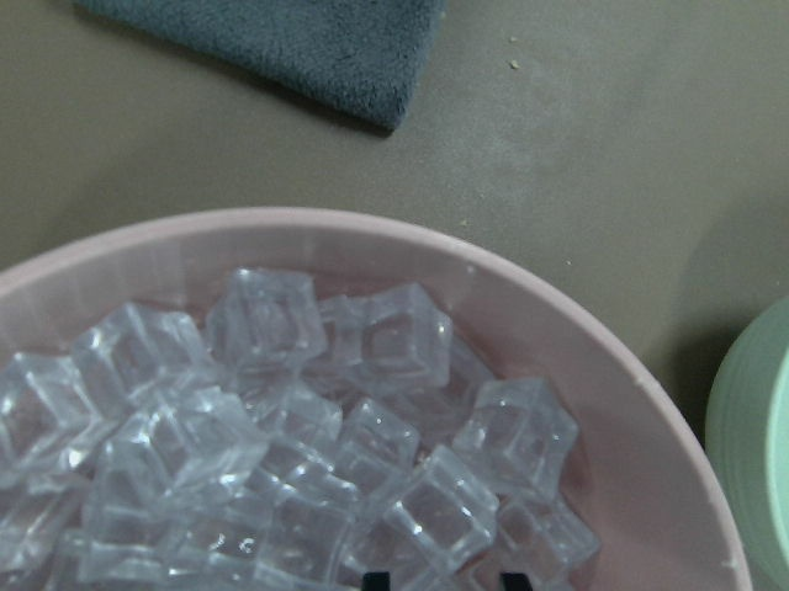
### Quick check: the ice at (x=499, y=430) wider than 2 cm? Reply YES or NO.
YES

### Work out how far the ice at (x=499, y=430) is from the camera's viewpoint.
17.2 cm

